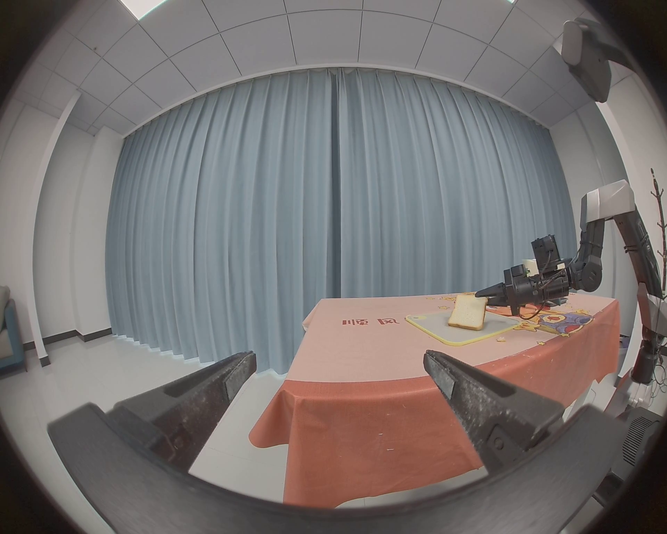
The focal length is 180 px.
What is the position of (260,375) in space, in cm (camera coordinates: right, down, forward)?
(-58.2, 87.9, 125.3)

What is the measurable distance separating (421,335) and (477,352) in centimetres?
11.8

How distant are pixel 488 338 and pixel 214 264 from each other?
1.633 metres

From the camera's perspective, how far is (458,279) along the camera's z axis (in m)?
1.250

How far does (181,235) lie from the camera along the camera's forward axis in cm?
130.3

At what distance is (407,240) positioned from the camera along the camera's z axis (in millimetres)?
1252

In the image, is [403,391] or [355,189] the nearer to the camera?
[403,391]

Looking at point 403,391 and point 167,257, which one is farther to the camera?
point 167,257

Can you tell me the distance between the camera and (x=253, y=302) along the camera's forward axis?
4.238 ft

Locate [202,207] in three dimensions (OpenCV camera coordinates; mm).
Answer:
(-1109, -499, 1297)

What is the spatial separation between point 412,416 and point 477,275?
1.532 metres

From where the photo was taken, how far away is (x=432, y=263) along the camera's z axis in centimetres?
124.6

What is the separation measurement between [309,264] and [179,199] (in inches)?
55.20

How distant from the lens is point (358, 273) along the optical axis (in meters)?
1.259

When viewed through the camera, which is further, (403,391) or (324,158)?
(324,158)

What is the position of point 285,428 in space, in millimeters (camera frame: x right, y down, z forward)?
(-57, 193, 166)

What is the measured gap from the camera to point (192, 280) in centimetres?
129.8

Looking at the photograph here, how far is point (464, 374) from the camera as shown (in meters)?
0.062

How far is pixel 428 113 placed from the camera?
1.216 metres

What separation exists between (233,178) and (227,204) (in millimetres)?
229

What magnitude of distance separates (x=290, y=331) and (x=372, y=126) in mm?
1782
